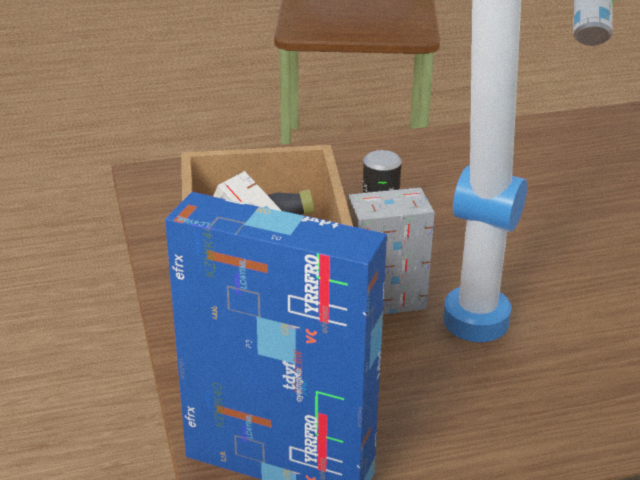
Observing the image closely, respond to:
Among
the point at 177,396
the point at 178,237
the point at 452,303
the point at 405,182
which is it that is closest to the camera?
the point at 178,237

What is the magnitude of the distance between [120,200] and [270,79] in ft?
6.78

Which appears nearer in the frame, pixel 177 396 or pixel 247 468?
pixel 247 468

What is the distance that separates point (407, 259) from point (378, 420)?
0.741 feet

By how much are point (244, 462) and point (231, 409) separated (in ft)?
0.24

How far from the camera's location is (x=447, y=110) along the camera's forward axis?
3414 millimetres

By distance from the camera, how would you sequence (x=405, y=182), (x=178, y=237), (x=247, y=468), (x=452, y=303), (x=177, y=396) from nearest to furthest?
(x=178, y=237)
(x=247, y=468)
(x=177, y=396)
(x=452, y=303)
(x=405, y=182)

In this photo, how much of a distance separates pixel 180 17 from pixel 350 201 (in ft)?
9.64

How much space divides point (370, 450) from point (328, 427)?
71mm

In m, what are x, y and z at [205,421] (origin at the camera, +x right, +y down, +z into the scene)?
(-0.122, 0.193, 1.106)

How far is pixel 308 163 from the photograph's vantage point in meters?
1.40

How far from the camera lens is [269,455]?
1096 millimetres

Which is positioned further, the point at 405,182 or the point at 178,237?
the point at 405,182

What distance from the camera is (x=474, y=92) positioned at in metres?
1.12

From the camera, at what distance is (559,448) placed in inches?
45.88

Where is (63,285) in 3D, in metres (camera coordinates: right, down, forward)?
(-0.639, 0.113, 2.587)

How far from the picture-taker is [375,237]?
952mm

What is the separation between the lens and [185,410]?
3.636ft

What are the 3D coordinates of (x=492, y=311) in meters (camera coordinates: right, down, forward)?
(0.219, 0.091, 1.317)

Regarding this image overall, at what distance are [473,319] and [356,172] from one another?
450 millimetres

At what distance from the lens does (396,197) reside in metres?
1.32

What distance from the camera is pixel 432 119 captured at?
3359mm
